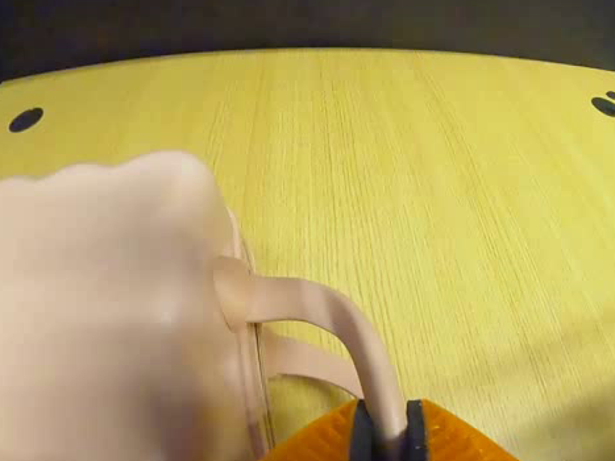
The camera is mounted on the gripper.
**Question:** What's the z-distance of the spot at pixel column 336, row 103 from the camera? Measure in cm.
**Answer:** I'd estimate 44.0 cm.

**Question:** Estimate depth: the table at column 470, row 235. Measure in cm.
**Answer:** That's 32.6 cm.

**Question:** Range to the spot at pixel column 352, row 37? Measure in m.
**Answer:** Roughly 0.500 m.

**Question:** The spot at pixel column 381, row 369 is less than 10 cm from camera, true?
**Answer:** no

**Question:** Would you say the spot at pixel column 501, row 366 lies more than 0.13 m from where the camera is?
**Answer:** yes

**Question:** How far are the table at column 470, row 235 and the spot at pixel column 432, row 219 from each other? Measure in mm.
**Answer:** About 35 mm.

